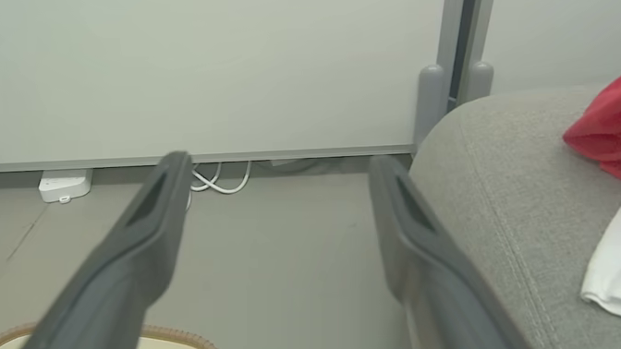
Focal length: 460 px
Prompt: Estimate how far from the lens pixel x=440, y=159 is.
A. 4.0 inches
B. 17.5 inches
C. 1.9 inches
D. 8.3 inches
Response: B.

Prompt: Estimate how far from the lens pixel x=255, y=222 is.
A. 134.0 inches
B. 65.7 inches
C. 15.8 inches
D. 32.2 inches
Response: D.

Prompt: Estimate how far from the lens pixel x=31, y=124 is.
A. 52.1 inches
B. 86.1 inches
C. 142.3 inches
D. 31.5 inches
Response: D.

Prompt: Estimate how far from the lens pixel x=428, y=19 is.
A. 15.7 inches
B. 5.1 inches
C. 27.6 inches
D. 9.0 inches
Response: C.

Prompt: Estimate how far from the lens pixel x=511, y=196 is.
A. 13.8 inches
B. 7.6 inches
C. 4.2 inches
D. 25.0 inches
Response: A.

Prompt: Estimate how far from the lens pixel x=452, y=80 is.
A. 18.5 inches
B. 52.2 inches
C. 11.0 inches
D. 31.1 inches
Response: D.

